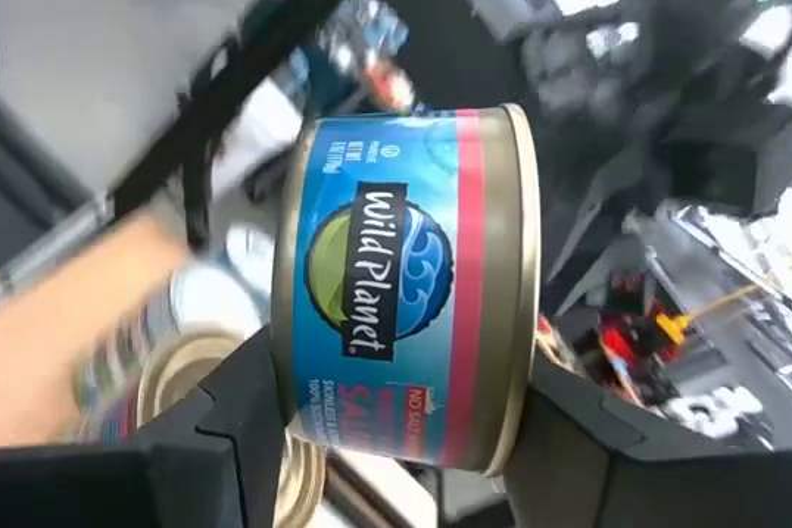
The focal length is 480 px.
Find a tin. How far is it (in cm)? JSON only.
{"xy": [405, 305], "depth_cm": 8.0}
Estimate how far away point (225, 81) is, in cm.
46.7
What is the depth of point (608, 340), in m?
4.285
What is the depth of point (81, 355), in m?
0.371
